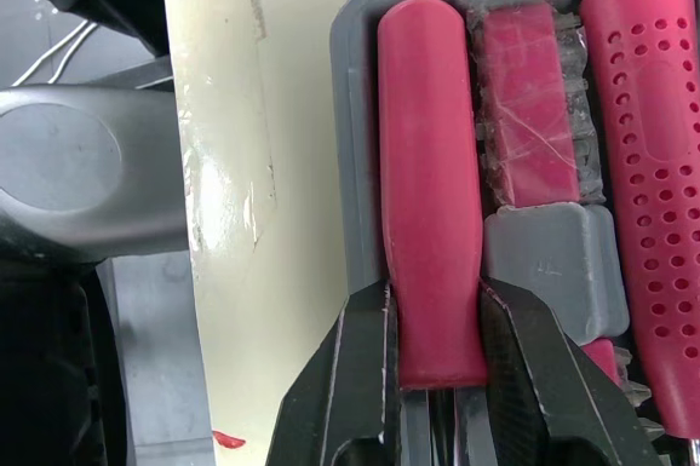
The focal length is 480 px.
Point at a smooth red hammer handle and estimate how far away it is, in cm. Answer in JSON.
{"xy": [425, 182], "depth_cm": 9.4}
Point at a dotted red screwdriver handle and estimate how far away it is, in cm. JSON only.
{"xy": [660, 219], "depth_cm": 9.6}
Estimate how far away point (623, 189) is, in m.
0.100
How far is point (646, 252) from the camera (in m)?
0.098
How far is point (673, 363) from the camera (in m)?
0.094
